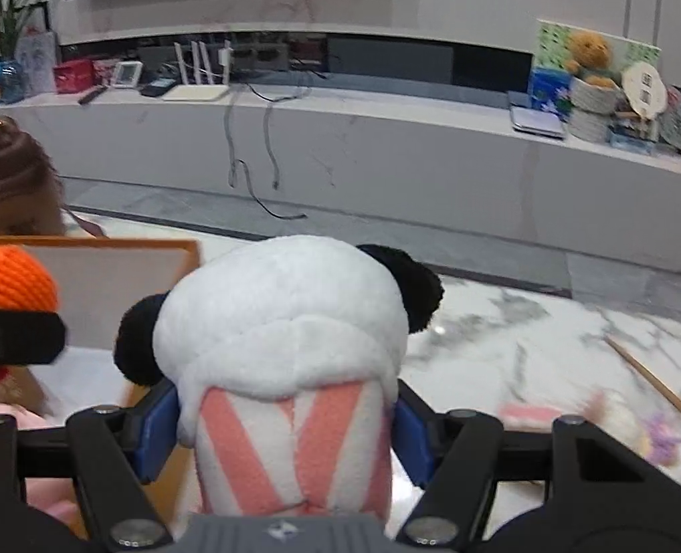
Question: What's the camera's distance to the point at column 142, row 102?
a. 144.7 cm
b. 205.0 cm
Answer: a.

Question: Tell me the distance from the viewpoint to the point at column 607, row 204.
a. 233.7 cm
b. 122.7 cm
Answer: b.

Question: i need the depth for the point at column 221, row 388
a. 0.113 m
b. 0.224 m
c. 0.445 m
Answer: a.

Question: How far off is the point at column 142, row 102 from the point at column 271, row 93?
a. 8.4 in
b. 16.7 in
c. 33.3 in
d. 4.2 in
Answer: b.

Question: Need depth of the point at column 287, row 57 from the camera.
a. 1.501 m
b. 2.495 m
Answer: a.

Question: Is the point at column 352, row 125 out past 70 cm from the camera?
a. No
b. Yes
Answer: b.

